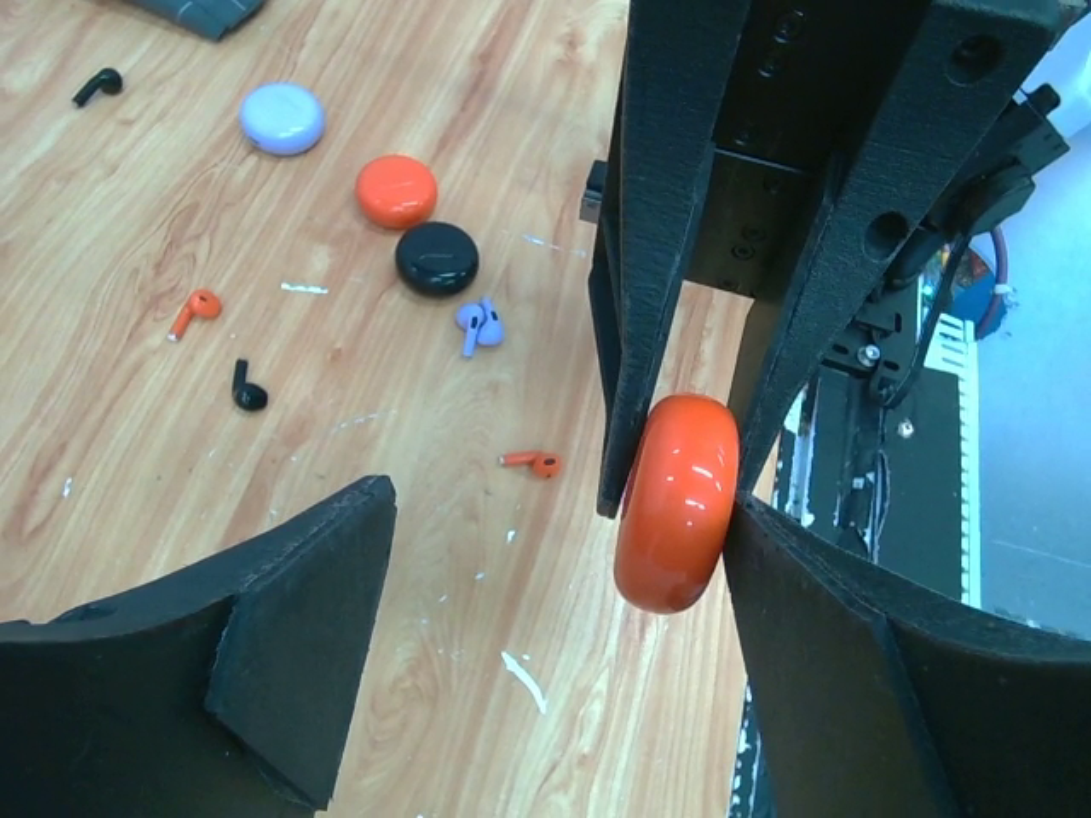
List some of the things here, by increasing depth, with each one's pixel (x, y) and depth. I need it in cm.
black earbud: [251, 397]; 34.7 cm
red earbud: [542, 464]; 35.6 cm
lavender earbud: [471, 317]; 38.2 cm
lavender earbud: [491, 333]; 38.2 cm
black earbud: [108, 80]; 41.3 cm

